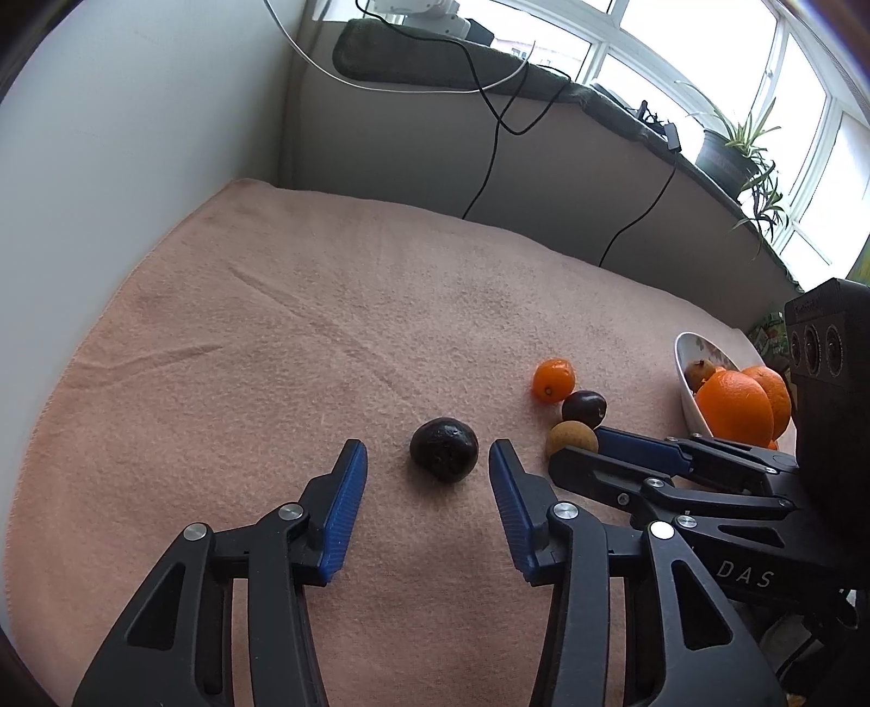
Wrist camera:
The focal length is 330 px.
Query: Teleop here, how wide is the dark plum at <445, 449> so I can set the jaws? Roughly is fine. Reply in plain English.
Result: A grasp on the dark plum at <445, 449> requires a jaw opening of about 0.03 meters.
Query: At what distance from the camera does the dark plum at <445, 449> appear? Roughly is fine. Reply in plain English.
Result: The distance between the lens and the dark plum at <445, 449> is 0.13 meters.
